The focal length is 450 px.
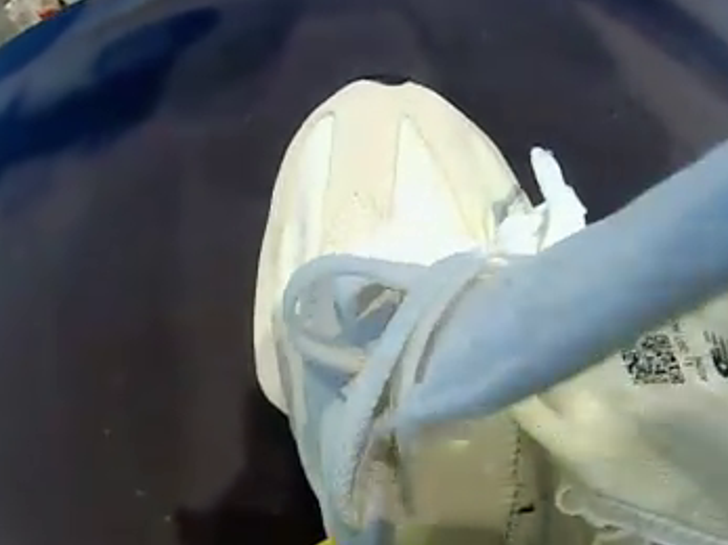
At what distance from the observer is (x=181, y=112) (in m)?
0.221

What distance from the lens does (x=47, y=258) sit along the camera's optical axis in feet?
0.650

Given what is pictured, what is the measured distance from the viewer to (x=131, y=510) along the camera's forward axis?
0.156 meters

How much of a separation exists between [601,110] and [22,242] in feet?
1.099

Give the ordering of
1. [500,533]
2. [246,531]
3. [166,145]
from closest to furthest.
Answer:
[500,533] → [246,531] → [166,145]

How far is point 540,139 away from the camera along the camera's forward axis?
20.7 cm

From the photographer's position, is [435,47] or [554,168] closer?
[554,168]

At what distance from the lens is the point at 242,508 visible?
15.6cm

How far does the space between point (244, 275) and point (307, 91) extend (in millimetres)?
105

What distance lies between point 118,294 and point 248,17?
0.188 m

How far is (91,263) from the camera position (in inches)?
7.68

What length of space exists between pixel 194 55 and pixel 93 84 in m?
0.074

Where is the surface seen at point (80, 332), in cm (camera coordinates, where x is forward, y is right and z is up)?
(18.4, -13.8, -2.2)

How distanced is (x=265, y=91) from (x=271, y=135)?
32 mm

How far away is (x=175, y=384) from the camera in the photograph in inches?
6.84

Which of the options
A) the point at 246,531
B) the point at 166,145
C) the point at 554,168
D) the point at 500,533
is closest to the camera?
the point at 500,533

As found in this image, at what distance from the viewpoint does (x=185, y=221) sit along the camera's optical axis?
198 mm

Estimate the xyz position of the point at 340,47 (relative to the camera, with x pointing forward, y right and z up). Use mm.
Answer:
(230, -13, 130)

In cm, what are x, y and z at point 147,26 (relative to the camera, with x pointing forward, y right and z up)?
(25.3, -14.8, 18.3)

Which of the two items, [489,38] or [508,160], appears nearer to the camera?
[508,160]

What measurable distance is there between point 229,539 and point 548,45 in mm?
313

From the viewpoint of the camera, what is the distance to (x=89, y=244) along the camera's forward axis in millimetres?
198
